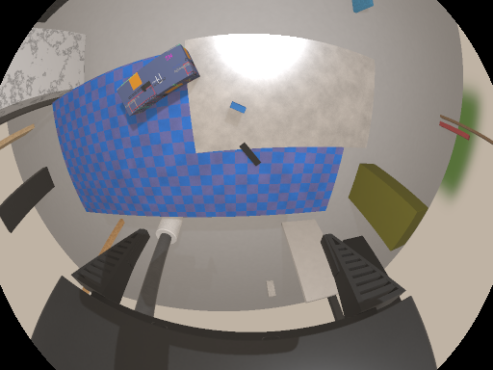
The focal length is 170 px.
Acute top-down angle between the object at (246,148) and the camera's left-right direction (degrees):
52
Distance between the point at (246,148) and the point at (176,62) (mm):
279
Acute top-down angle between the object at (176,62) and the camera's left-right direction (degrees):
23
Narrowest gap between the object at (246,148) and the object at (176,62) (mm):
208
